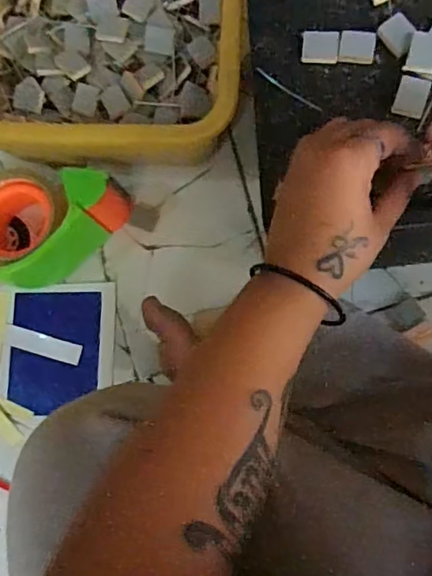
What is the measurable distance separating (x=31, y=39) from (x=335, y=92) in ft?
0.981

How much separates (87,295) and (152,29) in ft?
0.809

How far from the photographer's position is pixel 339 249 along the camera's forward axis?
292 mm

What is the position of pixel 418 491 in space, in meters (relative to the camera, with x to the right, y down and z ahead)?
(0.142, 0.143, 0.349)

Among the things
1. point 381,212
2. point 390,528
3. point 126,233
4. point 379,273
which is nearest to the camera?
point 381,212

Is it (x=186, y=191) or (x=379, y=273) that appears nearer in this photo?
(x=379, y=273)

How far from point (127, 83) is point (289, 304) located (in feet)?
0.948

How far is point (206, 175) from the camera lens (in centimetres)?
53.2

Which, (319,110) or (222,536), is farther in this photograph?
(319,110)

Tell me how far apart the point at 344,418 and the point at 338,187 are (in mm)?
181

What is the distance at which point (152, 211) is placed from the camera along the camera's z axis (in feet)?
1.751

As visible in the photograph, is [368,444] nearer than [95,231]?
Yes

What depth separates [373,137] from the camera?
29.3cm

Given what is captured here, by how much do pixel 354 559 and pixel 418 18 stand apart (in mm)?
377

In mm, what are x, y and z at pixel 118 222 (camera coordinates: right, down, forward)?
(-91, -61, 536)

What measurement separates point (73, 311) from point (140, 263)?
0.082 metres

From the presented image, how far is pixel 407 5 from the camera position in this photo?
1.240 feet

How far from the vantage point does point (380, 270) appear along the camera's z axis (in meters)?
0.474

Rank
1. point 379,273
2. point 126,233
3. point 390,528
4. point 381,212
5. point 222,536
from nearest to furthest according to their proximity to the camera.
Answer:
1. point 222,536
2. point 381,212
3. point 390,528
4. point 379,273
5. point 126,233

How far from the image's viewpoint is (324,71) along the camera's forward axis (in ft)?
1.254

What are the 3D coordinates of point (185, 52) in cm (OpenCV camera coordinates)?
(-2.4, -20.5, 49.8)

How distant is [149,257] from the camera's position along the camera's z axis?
527 mm

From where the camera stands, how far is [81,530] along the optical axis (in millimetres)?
256
